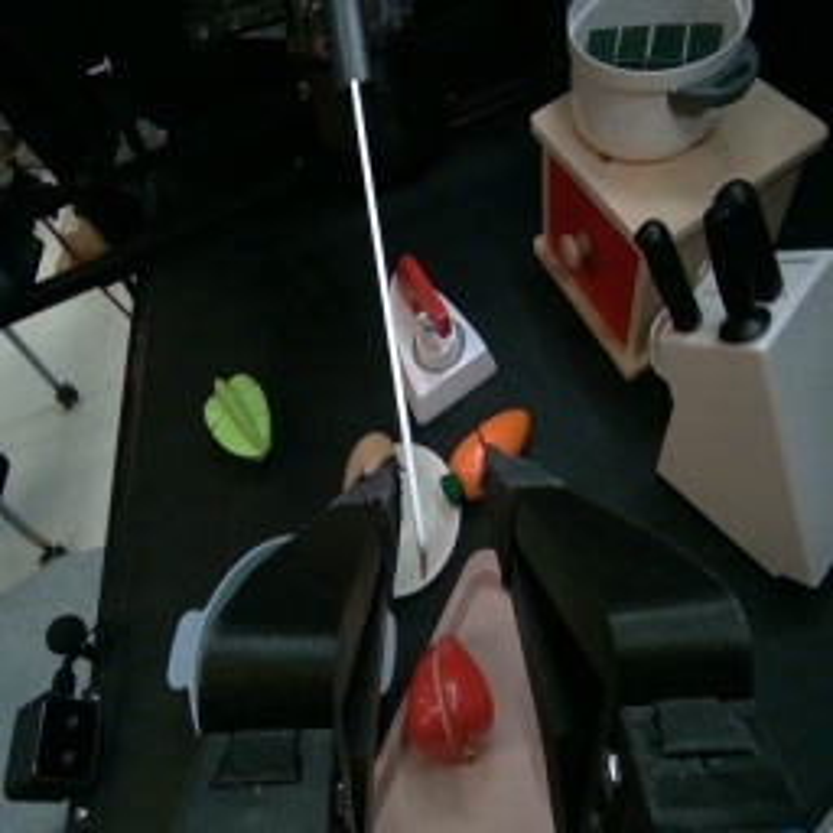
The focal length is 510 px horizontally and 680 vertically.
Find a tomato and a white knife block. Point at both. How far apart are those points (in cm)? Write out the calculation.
Tomato: pixel (453, 694), depth ≈ 29.7 cm
White knife block: pixel (756, 375), depth ≈ 26.5 cm
Difference across the image ≈ 20.8 cm
Depth difference = 29.7 - 26.5 = 3.2 cm
Straight-line distance = √(difference across the image² + depth difference²) = √(20.8² + 3.2²) = 21.0 cm
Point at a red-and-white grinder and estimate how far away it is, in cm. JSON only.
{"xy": [453, 369], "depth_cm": 43.5}
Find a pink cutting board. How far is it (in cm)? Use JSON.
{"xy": [496, 766], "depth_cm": 31.5}
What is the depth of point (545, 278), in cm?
49.5
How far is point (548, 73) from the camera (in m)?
0.639
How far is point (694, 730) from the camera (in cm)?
6.9
